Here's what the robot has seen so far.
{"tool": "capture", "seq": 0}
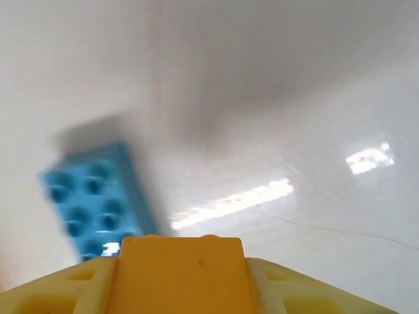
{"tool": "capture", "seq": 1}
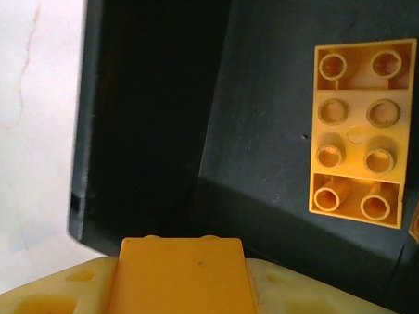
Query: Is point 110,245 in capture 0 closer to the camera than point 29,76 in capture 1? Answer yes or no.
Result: yes
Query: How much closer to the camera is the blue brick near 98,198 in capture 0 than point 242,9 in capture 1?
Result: 3.2 cm
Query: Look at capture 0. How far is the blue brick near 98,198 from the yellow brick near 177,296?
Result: 7.4 cm
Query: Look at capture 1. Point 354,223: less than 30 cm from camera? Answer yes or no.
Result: yes
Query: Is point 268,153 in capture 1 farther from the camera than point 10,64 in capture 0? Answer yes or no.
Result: yes
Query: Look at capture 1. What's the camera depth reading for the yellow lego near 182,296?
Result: 7.4 cm
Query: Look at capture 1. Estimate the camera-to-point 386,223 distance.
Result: 13.2 cm
